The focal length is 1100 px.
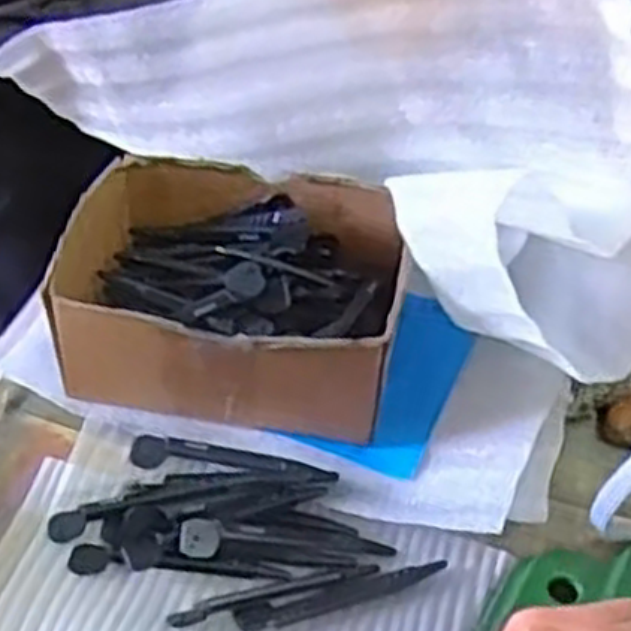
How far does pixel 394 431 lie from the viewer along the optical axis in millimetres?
537

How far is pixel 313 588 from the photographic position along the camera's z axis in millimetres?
478

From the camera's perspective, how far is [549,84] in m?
0.494

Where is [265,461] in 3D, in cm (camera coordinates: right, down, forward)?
(-2.4, 6.9, 51.4)

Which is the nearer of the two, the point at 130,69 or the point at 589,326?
the point at 589,326

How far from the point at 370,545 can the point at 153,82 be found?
26.0 cm

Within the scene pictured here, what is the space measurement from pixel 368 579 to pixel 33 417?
0.186 m

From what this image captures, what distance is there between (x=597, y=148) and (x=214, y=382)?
19.7 centimetres

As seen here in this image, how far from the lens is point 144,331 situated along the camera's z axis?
1.636 feet

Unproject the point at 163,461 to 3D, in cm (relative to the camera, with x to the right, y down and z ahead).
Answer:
(-7.2, 6.9, 51.4)

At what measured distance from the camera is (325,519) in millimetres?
501

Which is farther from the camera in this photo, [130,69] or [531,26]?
[130,69]

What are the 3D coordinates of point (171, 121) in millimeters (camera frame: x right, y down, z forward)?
(-76, -100, 589)

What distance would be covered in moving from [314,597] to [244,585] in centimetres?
3.2

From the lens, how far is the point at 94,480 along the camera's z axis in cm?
50.7

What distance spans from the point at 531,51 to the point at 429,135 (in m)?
0.074

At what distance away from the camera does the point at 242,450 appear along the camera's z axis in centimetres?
51.6

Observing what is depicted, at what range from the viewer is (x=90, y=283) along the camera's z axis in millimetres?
550

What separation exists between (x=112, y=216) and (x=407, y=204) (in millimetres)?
153

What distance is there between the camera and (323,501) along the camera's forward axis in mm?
501
